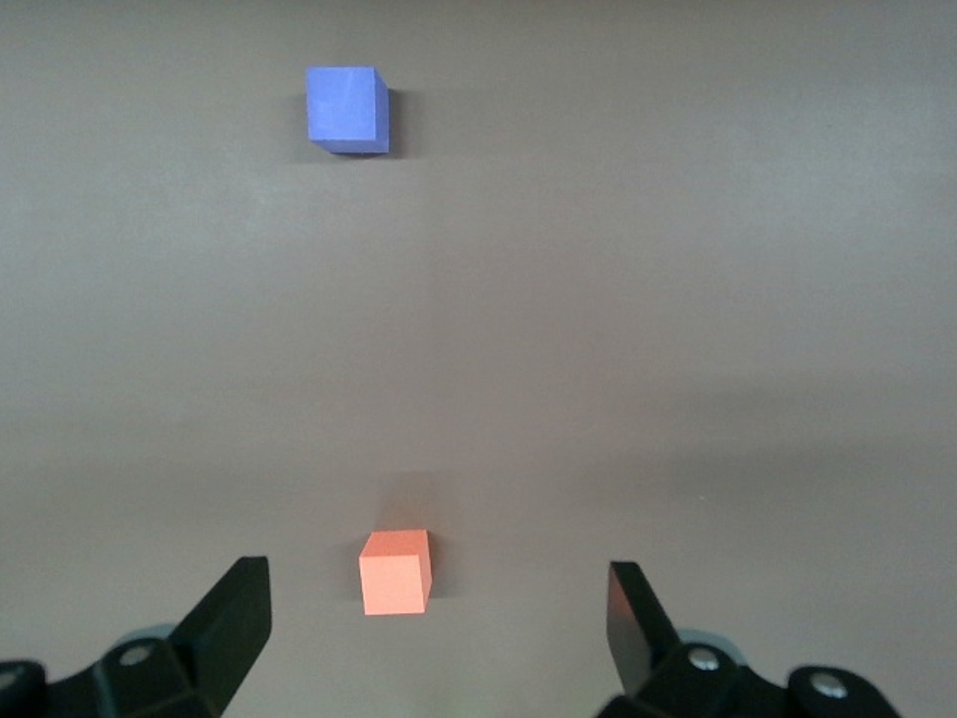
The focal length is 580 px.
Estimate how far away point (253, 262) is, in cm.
58.3
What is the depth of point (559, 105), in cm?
55.1
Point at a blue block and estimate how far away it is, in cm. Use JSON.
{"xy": [347, 97], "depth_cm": 50.1}
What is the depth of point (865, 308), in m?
0.574
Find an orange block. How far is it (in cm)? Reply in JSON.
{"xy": [394, 560], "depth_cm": 56.9}
